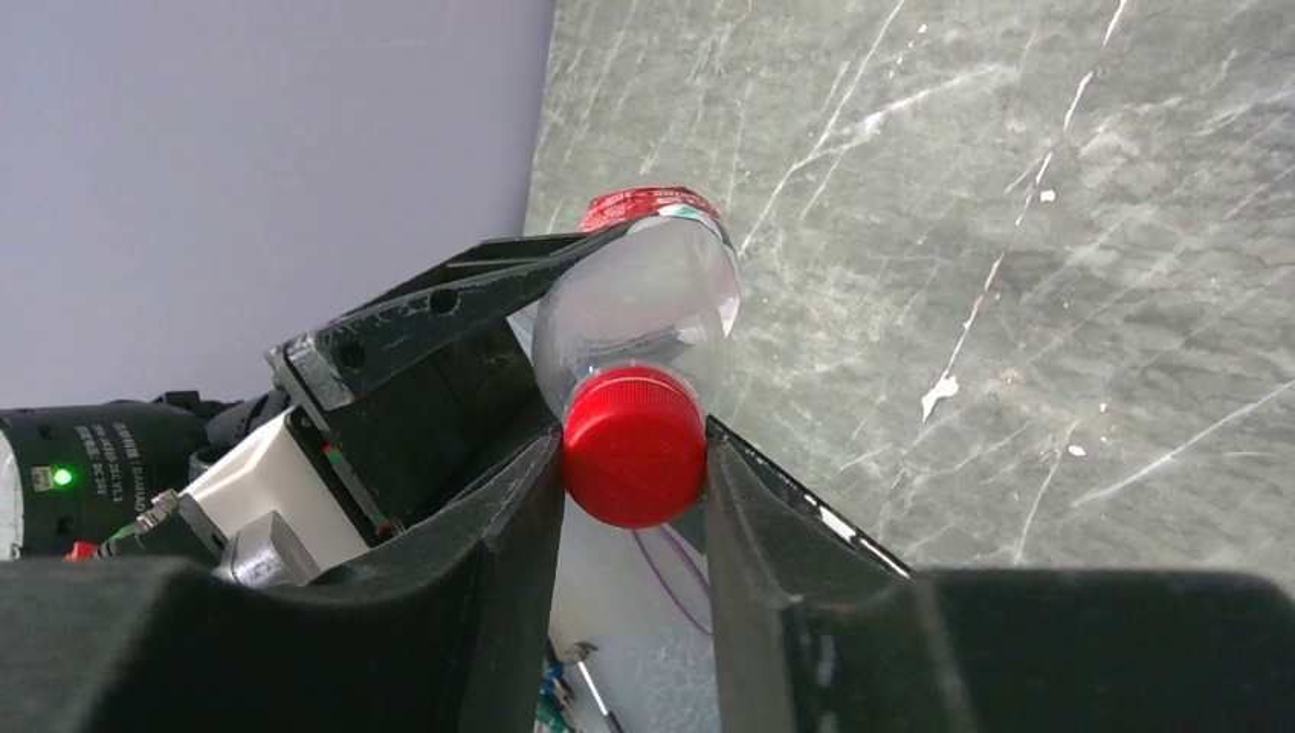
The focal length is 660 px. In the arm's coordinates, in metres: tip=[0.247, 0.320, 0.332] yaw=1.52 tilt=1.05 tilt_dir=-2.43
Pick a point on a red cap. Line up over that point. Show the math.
Red cap: at (636, 428)
Spot straight below the gripper: (633, 446)
Offset right in the image ≈ 0.009 m
Offset up in the image ≈ 0.007 m
Image right, in the arm's axes = (cos(yaw), sin(yaw)) = (cos(1.52), sin(1.52)) = (0.051, 0.999)
Image up, in the arm's axes = (-sin(yaw), cos(yaw)) = (-0.999, 0.051)
Move = offset right × image right + offset up × image up = 0.009 × (0.051, 0.999) + 0.007 × (-0.999, 0.051) = (-0.007, 0.009) m
New position = tip + move = (0.247, 0.320) + (-0.007, 0.009) = (0.240, 0.329) m
Distance to move = √((-0.007)² + 0.009²) = 0.011 m
Lined up to begin with (within 0.02 m)? 0.011 < 0.02, so yes
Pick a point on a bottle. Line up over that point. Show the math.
Bottle: at (636, 313)
Spot straight below the gripper: (633, 446)
Offset right in the image ≈ -0.048 m
Offset up in the image ≈ 0.023 m
Image right, in the arm's axes = (cos(yaw), sin(yaw)) = (cos(1.52), sin(1.52)) = (0.051, 0.999)
Image up, in the arm's axes = (-sin(yaw), cos(yaw)) = (-0.999, 0.051)
Move = offset right × image right + offset up × image up = -0.048 × (0.051, 0.999) + 0.023 × (-0.999, 0.051) = (-0.025, -0.047) m
New position = tip + move = (0.247, 0.320) + (-0.025, -0.047) = (0.222, 0.273) m
Distance to move = √((-0.025)² + (-0.047)²) = 0.053 m
Lined up to begin with (within 0.02 m)? 0.053 ≥ 0.02, so no
